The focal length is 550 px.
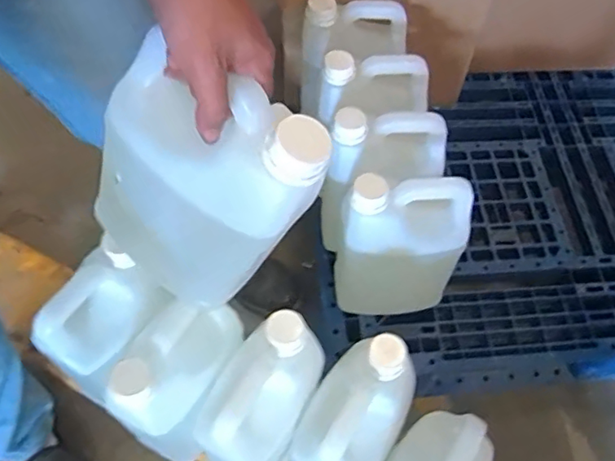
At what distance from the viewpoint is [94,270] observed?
681mm

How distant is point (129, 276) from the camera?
2.270 ft

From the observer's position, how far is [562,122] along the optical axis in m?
1.105

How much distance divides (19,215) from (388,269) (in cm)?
78.6

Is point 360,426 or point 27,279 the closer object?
point 360,426

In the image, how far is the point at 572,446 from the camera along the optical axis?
0.923 meters

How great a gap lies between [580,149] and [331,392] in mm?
762

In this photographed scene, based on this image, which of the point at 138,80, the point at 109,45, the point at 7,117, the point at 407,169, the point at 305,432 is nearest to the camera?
the point at 138,80

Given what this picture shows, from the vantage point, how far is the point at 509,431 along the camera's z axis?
3.203 feet

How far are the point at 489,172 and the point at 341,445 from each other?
654 millimetres

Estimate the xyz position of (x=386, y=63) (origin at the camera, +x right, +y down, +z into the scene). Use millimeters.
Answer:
(119, -249, 825)

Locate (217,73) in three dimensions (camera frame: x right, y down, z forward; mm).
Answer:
(-59, -104, 378)

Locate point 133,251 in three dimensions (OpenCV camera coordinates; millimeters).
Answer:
(-182, 22, 603)

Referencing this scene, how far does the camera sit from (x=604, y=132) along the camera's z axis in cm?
108.2

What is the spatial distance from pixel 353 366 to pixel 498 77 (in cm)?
82.8

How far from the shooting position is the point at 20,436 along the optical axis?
0.782 metres

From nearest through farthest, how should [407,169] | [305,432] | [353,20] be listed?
[305,432]
[407,169]
[353,20]

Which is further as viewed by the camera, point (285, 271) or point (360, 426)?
point (285, 271)

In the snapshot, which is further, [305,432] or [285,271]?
[285,271]

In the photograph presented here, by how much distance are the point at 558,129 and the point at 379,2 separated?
1.563 ft

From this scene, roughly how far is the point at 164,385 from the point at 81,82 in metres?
0.332

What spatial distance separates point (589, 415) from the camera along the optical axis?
0.978 m

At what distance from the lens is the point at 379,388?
62.1 cm
